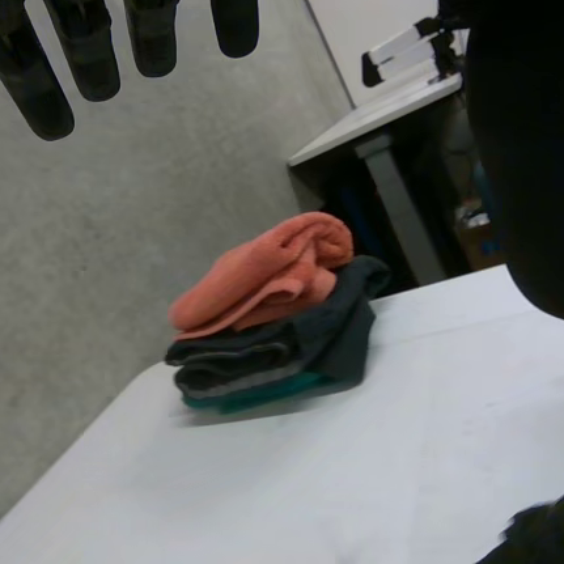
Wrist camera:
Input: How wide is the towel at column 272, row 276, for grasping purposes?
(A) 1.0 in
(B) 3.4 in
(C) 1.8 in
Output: (B) 3.4 in
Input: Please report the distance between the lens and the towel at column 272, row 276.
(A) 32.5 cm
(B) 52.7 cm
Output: (B) 52.7 cm
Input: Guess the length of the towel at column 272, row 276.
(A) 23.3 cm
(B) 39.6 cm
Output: (A) 23.3 cm
